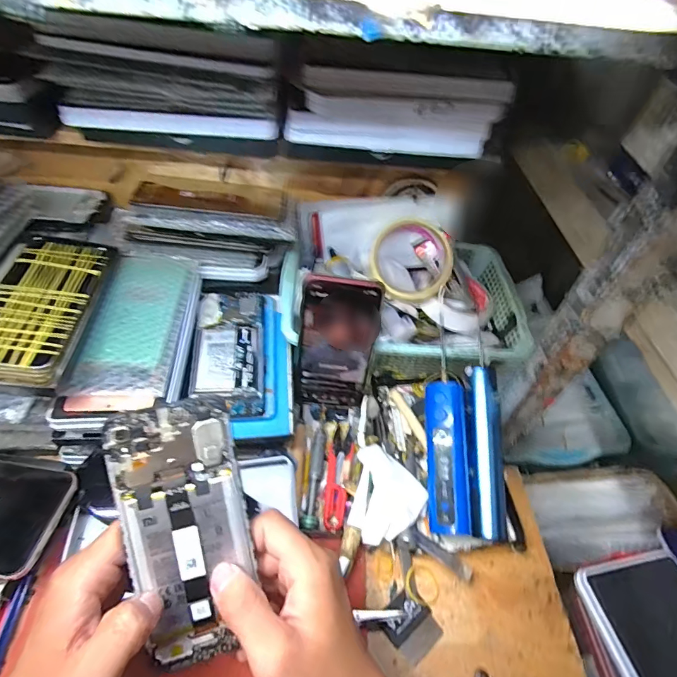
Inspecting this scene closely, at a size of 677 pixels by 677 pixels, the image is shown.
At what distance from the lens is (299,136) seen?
0.38 metres

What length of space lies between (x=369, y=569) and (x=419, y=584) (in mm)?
42

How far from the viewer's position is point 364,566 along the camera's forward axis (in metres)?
0.35

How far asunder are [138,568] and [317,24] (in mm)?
295

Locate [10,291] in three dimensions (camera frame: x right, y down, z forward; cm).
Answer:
(-28.9, -4.1, 37.2)

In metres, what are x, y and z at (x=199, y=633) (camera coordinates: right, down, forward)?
(-0.087, 0.183, 0.262)

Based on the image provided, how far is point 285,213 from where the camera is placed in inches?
18.49

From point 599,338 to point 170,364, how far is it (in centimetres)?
34.8

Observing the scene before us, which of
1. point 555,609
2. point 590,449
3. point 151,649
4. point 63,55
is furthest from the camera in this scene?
point 590,449

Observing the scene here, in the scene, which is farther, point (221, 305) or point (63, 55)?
point (221, 305)

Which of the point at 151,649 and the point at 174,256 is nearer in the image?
the point at 151,649

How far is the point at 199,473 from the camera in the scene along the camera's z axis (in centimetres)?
26.2

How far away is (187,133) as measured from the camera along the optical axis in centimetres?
38.2

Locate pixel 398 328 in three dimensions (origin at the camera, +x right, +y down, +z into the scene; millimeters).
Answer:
(64, -11, 455)

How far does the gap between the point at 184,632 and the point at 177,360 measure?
0.696 ft

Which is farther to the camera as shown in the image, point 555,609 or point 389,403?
point 389,403

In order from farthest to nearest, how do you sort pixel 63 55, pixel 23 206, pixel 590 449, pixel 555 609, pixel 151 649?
pixel 590 449, pixel 23 206, pixel 555 609, pixel 63 55, pixel 151 649

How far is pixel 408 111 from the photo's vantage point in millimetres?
361

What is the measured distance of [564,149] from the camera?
15.00 inches

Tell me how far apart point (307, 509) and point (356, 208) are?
1.110 ft

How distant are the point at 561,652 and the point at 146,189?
1.868 feet

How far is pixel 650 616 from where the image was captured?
1.196 ft

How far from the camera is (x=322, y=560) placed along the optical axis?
10.25 inches
